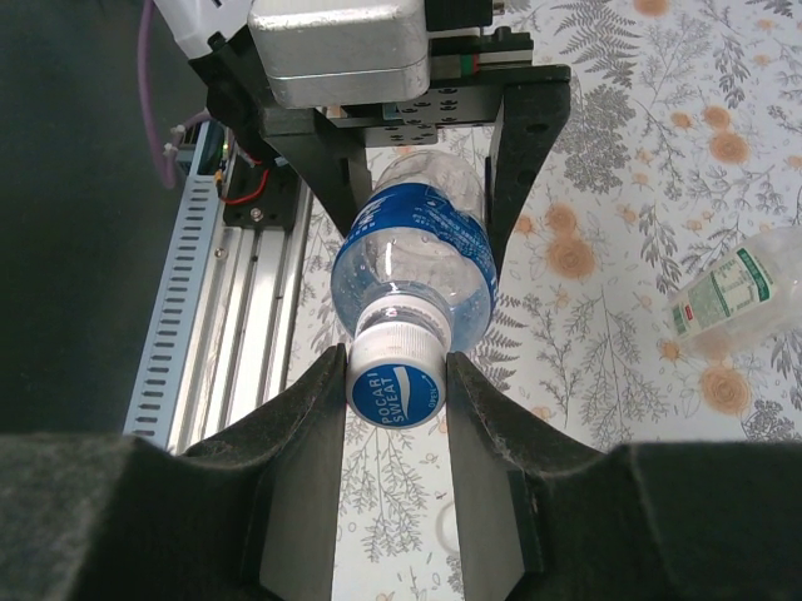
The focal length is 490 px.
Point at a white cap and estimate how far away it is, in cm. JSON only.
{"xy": [396, 362], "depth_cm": 13.4}
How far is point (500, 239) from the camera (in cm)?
22.9
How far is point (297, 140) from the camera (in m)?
0.180
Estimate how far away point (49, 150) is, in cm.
52.8
